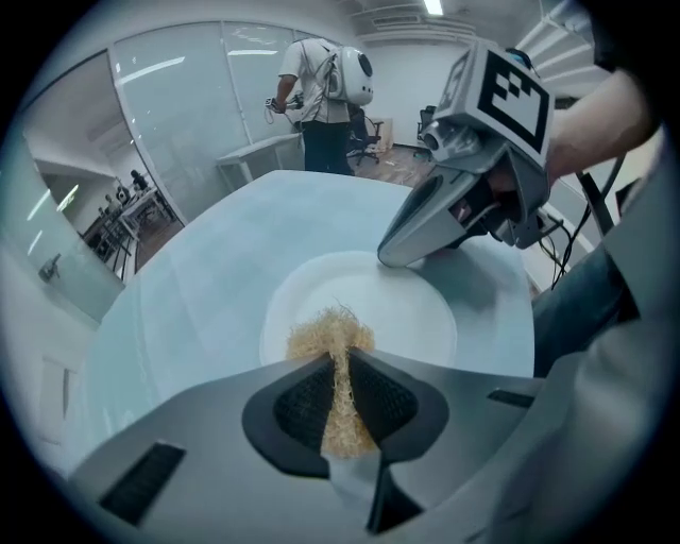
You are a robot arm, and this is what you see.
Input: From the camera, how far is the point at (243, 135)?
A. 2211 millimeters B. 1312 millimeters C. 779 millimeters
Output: B
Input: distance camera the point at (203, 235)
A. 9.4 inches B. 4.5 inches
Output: A
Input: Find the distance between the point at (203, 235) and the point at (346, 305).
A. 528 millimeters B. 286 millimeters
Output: B
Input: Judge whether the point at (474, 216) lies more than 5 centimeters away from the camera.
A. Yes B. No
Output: A
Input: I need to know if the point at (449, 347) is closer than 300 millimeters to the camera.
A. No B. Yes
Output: B
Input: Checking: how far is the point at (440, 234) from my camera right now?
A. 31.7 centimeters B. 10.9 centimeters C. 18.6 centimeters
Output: B
